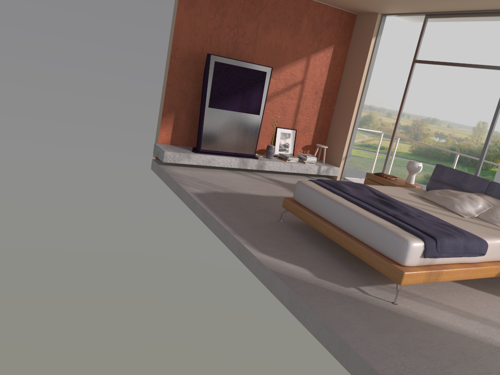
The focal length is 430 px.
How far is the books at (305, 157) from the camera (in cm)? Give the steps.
Edge pixels: (297, 155), (317, 158)
Actual size ≈ 38.8 cm
Apparent size = √((317 - 297)² + (158 - 155)²) = 20 px
Distance = focal length × actual size / apparent size = 430 × 38.8 / 20 = 834.2 cm
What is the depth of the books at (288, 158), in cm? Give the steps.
Edge pixels: (277, 157), (298, 160)
Actual size ≈ 39.0 cm
Apparent size = √((298 - 277)² + (160 - 157)²) = 21 px
Distance = focal length × actual size / apparent size = 430 × 39.0 / 21 = 798.6 cm
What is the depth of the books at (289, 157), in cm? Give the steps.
Edge pixels: (277, 155), (298, 160)
Actual size ≈ 39.3 cm
Apparent size = √((298 - 277)² + (160 - 155)²) = 22 px
Distance = focal length × actual size / apparent size = 430 × 39.3 / 22 = 768.1 cm
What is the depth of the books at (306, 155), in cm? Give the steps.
Edge pixels: (297, 154), (316, 157)
Actual size ≈ 36.8 cm
Apparent size = √((316 - 297)² + (157 - 154)²) = 19 px
Distance = focal length × actual size / apparent size = 430 × 36.8 / 19 = 832.8 cm
